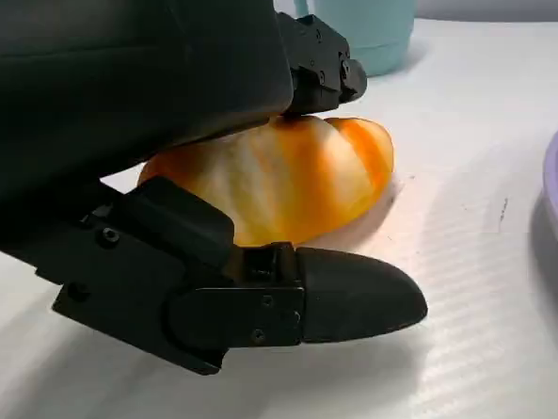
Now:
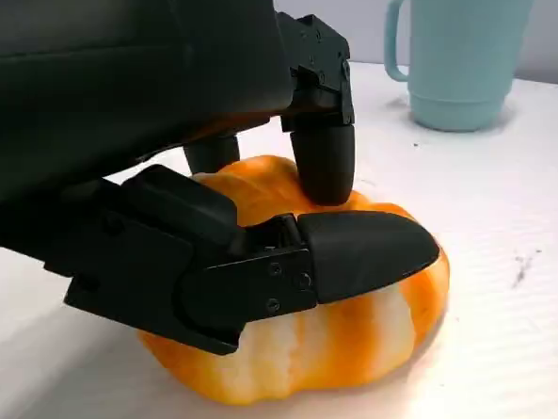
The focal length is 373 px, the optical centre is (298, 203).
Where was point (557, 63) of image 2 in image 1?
[487, 4]
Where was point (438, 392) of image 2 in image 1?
hidden
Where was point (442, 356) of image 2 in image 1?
hidden
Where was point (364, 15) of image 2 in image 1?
out of view
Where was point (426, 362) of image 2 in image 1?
hidden
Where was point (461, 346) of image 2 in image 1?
hidden
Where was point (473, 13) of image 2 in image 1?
out of view
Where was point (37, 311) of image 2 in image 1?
out of view
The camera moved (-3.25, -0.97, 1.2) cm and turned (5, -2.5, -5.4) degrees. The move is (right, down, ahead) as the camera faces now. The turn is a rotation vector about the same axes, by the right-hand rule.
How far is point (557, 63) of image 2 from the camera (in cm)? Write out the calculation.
In image 1: (487, 4)
Lens distortion: small
With the camera's turn undone = (487, 4) rotated by (-5, 2.5, 5.4) degrees = (516, 59)
Parallax in x = 516 − 557 = -41 px
Pixels from centre = 516 − 298 = 218 px
Depth = (focal length × move right − pixels from centre × move ahead) ÷ parallax = (373 × (-3.25) − 218 × 1.2) ÷ (-41) = (-1212.25 − 261.6) ÷ (-41) = -1473.85 ÷ (-41) = 35.9 cm
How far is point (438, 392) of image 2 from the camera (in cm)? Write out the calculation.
In image 1: hidden, so can't triangulate
Depth ≈ 11.4 cm
